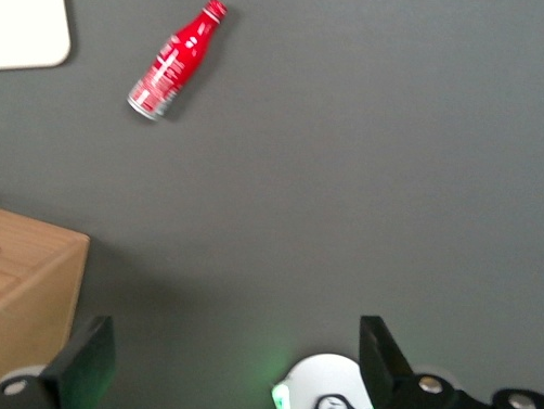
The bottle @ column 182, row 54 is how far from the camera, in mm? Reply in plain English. In camera coordinates, the bottle @ column 182, row 54 has a depth of 573 millimetres.
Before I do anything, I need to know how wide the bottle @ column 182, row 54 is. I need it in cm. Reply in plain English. A grasp on the bottle @ column 182, row 54 requires a jaw opening of about 5.4 centimetres.
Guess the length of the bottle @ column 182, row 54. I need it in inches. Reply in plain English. The physical length of the bottle @ column 182, row 54 comes to roughly 7.4 inches.
